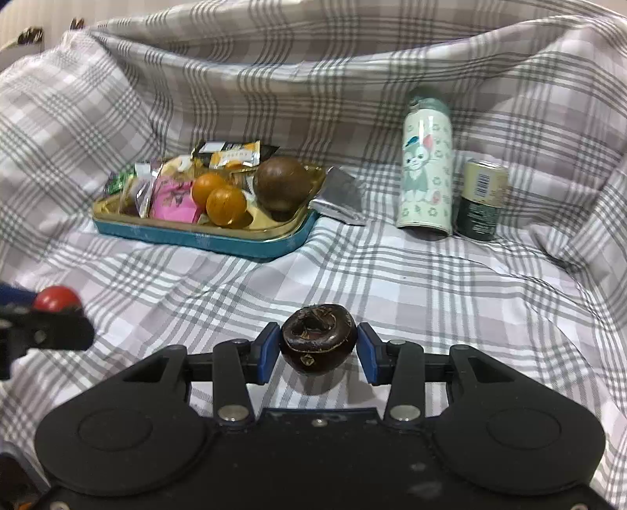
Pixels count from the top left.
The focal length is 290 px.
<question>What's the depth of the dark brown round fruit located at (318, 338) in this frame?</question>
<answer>about 13.3 centimeters</answer>
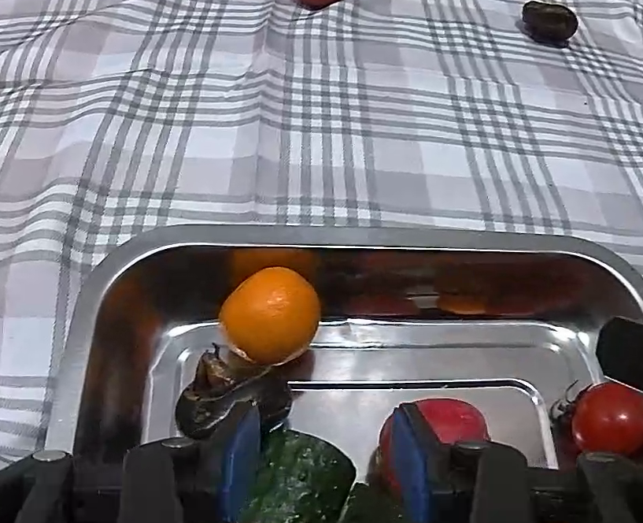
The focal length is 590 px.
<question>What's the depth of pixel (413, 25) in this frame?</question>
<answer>about 39.5 centimeters</answer>
